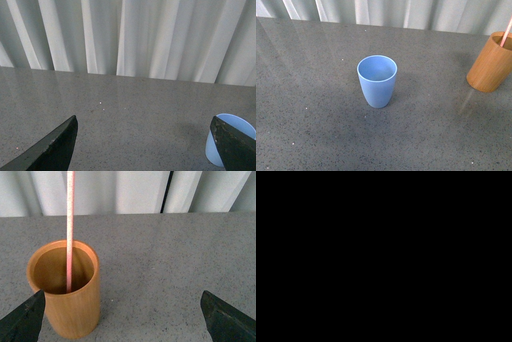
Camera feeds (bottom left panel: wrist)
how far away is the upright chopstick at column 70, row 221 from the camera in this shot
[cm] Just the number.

22.3

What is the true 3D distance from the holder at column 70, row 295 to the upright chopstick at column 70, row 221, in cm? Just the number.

8.7

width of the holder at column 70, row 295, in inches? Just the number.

2.9

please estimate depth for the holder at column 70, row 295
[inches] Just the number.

7.3

